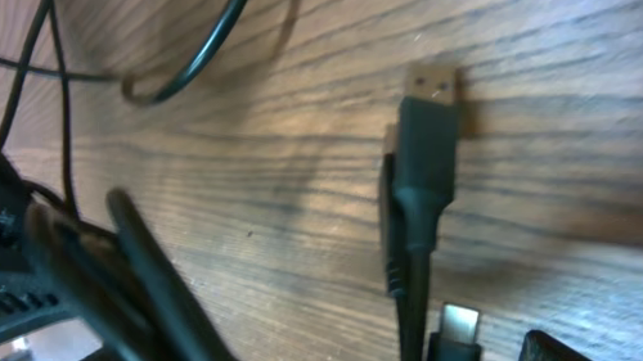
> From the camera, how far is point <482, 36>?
About 4.2 inches.
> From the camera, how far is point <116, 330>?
About 3.2 inches.
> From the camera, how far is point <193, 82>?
About 7.8 inches.
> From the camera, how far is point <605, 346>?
About 4.3 inches.
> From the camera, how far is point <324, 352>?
About 7.7 inches.
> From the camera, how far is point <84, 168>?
About 12.9 inches.
